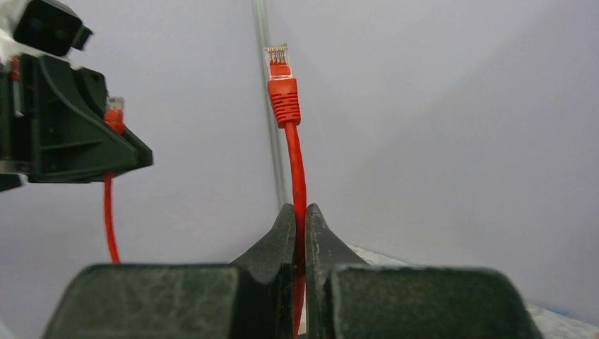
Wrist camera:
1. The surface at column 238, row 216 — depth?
1031 mm
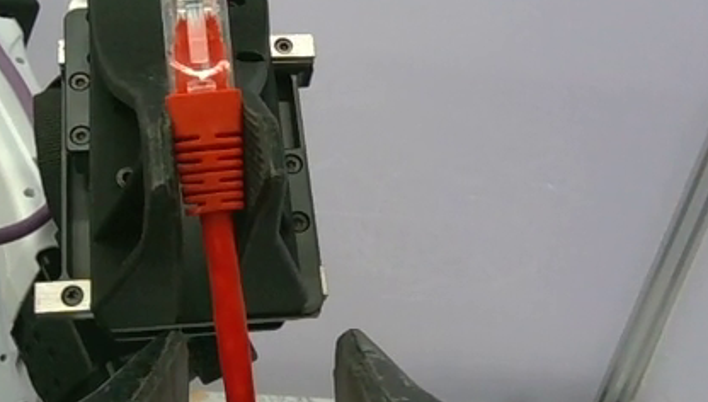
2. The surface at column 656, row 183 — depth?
922 mm
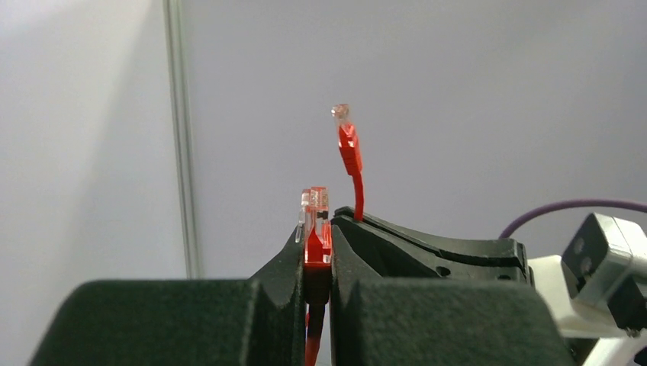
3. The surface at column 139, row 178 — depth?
745 mm
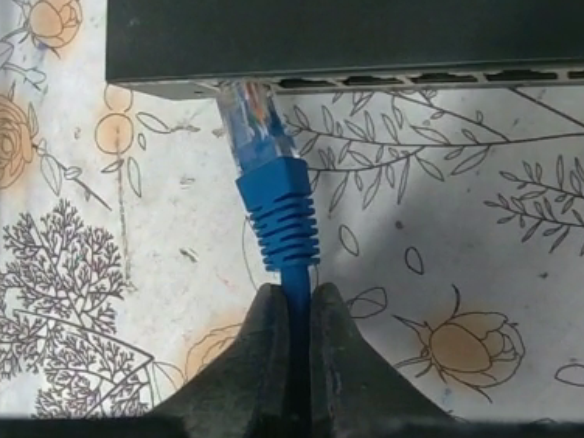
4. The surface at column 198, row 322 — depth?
168 mm
